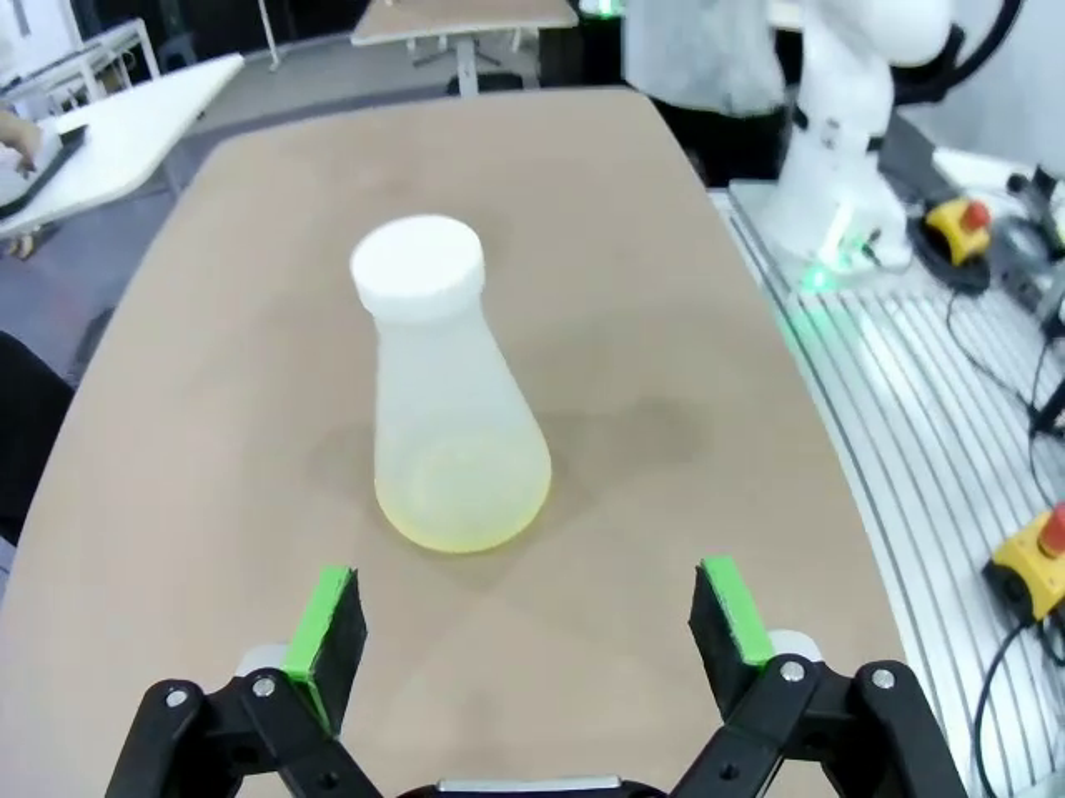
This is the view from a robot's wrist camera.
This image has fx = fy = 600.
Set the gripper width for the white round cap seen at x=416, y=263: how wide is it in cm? 5.0
